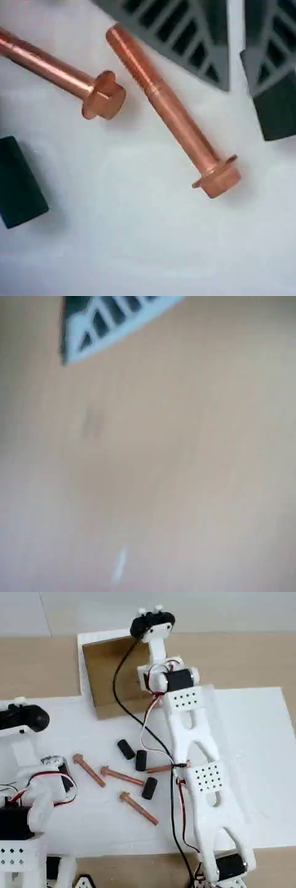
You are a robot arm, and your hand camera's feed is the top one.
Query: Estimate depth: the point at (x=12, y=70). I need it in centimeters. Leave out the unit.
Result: 21.8
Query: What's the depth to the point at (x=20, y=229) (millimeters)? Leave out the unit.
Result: 212
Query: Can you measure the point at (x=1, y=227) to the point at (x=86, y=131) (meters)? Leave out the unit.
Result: 0.096
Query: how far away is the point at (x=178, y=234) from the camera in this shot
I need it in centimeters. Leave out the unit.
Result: 23.1
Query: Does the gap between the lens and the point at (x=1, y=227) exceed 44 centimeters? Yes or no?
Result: No
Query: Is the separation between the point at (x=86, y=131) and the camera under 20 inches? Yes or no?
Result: Yes
